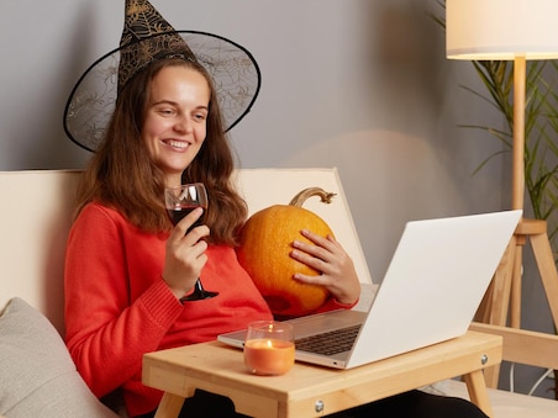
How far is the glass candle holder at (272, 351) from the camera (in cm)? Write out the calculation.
Edges: (269, 320), (269, 376)
Physical span ≈ 7.6 cm
Apparent span = 376 - 320 = 56 px
Focal length ≈ 1020 px
Distance from the camera = focal length × physical span / apparent span = 1020 × 7.6 / 56 = 138.4 cm
